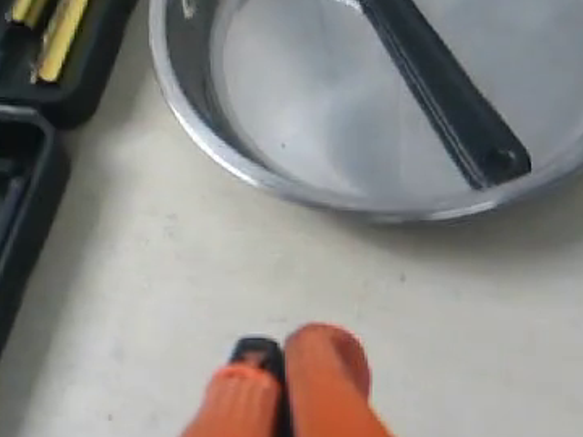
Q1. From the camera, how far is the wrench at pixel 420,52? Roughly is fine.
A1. 36 cm, roughly.

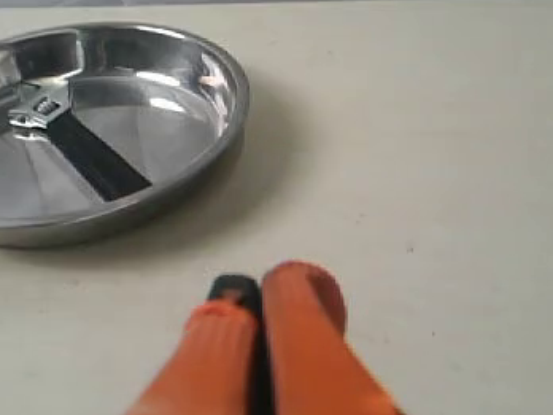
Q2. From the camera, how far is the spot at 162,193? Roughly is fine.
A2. 42 cm, roughly.

